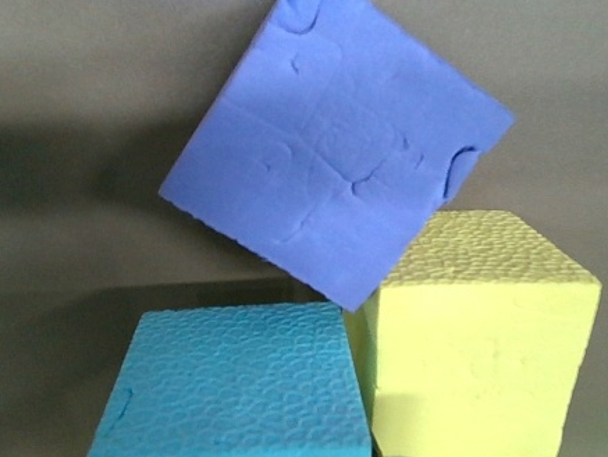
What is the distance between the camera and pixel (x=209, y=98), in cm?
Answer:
The camera is 17 cm from pixel (x=209, y=98).
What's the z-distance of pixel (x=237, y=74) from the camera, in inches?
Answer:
Around 5 in.
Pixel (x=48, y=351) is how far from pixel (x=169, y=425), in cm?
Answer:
11 cm
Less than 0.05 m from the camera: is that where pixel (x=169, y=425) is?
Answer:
nope
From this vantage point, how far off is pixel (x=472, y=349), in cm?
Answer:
Approximately 15 cm.
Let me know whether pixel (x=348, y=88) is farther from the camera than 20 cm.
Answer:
nope
